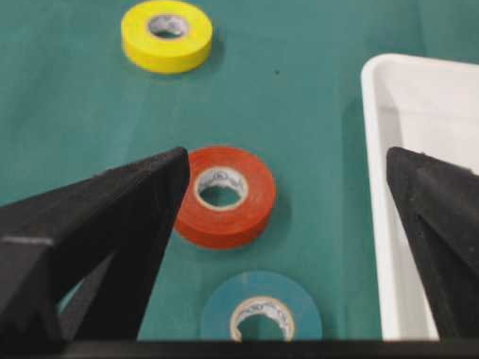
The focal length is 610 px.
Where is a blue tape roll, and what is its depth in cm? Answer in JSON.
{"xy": [267, 293], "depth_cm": 35.9}
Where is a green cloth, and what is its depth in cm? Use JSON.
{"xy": [303, 2], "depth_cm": 56.3}
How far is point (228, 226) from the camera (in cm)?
38.1
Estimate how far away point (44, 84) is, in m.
0.45
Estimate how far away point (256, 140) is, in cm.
45.0
